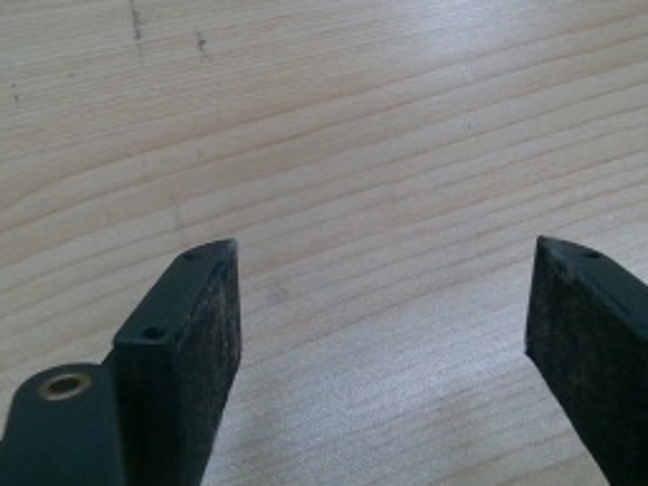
1. Camera distance of pixel (623, 274) in centimeters? Format: JSON
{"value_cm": 8.5}
2. Is pixel (3, 241) nearer than 10 cm to the camera or not? Format: JSON
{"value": false}
3. How much further away from here is pixel (229, 117) than pixel (378, 413) in centimeters? Format: JSON
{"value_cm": 4.6}
4. Work out how far pixel (241, 472) is from pixel (373, 421). Measure in centimeters. Format: JSON
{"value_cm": 3.2}
5. What's the camera depth reading for pixel (477, 479) in centimeters? Format: JSON
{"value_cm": 12.1}
6. Where along the depth axis is pixel (241, 472), counting from the camera in centimeters? Format: JSON
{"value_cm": 12.2}
7. how far away is pixel (373, 421) from the camera in this shot
Measure in centimeters. Format: JSON
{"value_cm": 12.8}
